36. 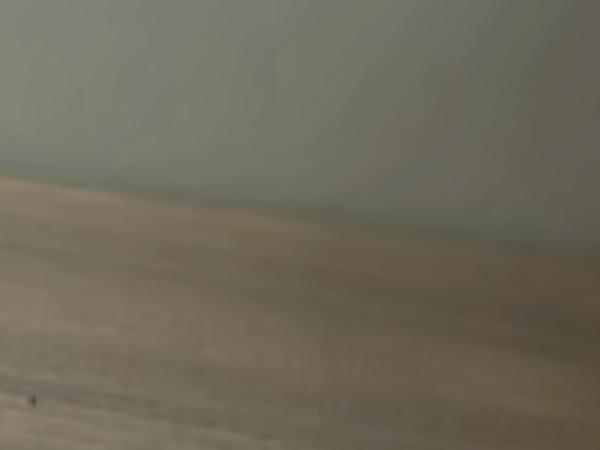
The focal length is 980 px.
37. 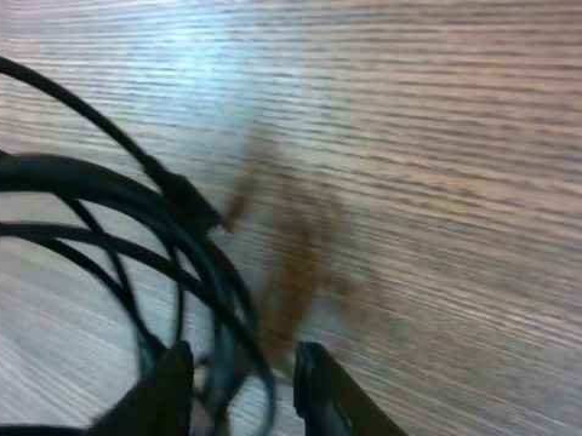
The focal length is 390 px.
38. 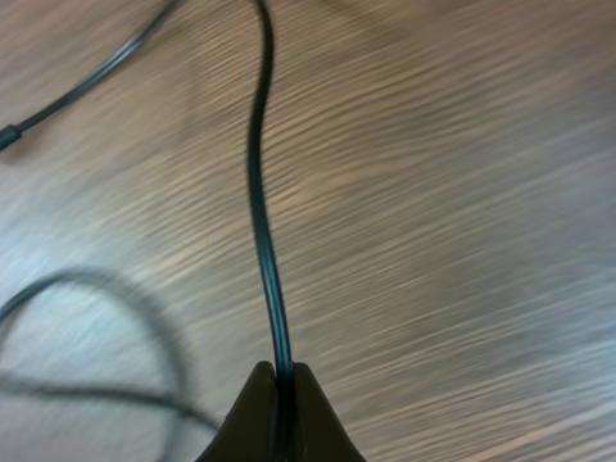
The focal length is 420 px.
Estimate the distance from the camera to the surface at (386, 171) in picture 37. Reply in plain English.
The depth of the surface at (386, 171) in picture 37 is 12.4 cm.
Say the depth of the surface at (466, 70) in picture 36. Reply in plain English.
The camera is separated from the surface at (466, 70) in picture 36 by 62.7 cm.
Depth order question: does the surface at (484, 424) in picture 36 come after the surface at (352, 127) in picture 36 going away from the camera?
No.
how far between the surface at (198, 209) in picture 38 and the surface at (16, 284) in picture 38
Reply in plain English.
The distance separating the surface at (198, 209) in picture 38 and the surface at (16, 284) in picture 38 is roughly 9.1 cm.
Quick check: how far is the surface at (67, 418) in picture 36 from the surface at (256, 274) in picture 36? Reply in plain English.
As the crow flies, the surface at (67, 418) in picture 36 to the surface at (256, 274) in picture 36 is 17.9 cm.
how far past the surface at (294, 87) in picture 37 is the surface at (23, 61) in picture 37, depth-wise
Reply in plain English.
Measured from the camera, the surface at (23, 61) in picture 37 sits behind the surface at (294, 87) in picture 37 by 5.2 cm.
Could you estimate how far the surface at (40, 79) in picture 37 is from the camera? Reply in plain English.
From the lens, the surface at (40, 79) in picture 37 is about 18.0 cm away.
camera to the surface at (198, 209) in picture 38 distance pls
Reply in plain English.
The surface at (198, 209) in picture 38 sits 17.3 cm from the camera.
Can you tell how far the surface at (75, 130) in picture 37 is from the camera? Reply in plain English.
The photo places the surface at (75, 130) in picture 37 at a depth of 17.4 cm.
